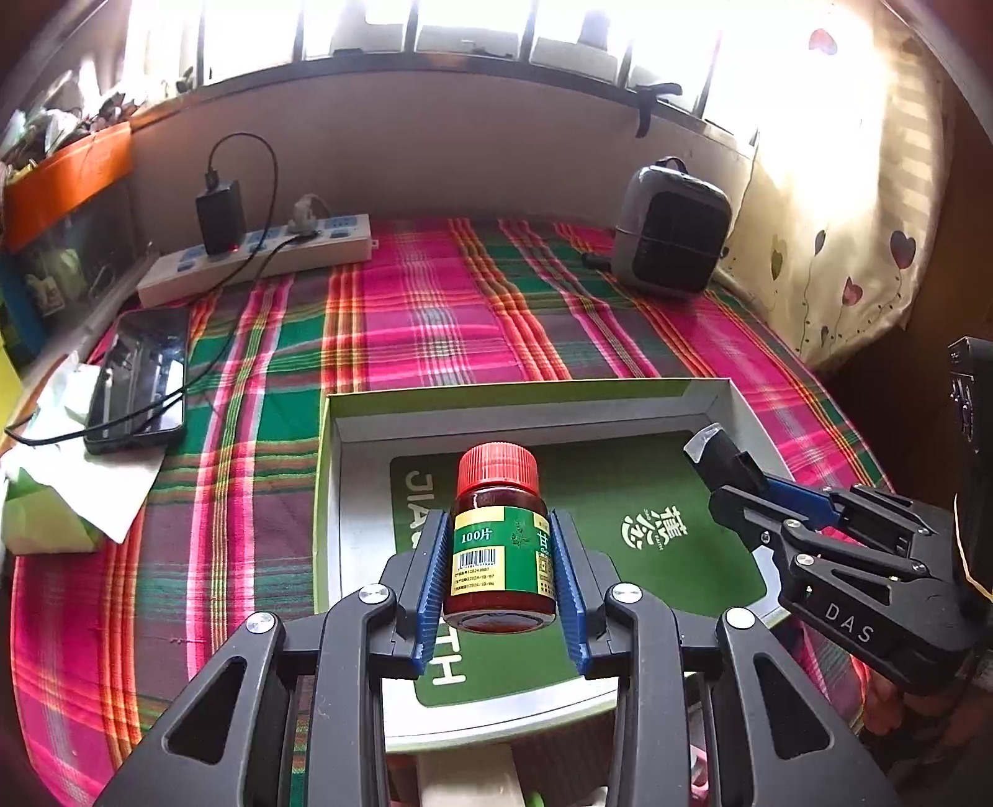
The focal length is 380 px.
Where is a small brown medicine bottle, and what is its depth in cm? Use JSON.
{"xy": [501, 590], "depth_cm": 8.7}
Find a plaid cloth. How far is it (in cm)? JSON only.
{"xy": [460, 301], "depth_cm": 29.6}
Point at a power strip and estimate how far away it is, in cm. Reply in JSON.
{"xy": [184, 273], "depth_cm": 25.2}
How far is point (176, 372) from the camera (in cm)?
19.1
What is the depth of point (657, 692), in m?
0.05
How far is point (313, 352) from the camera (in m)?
0.23
